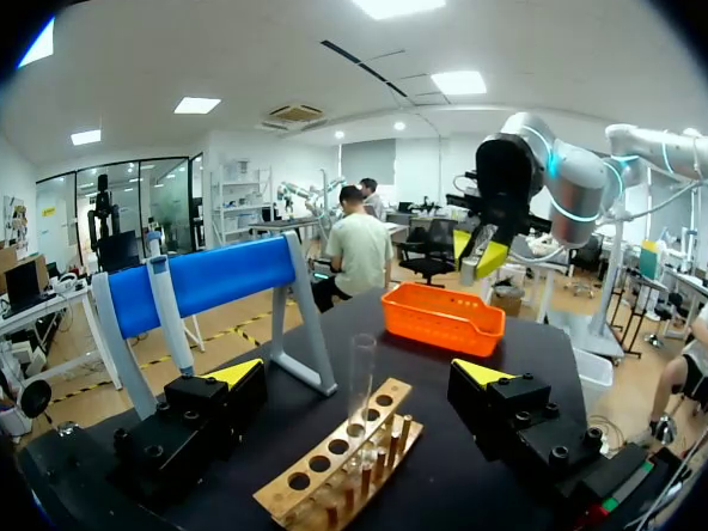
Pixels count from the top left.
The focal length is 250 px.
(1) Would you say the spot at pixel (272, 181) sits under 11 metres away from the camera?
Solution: yes
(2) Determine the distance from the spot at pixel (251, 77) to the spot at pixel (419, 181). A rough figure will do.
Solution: 4.1 metres
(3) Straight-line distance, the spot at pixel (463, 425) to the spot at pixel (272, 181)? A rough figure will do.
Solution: 5.3 metres
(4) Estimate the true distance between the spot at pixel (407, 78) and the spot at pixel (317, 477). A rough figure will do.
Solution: 3.4 metres
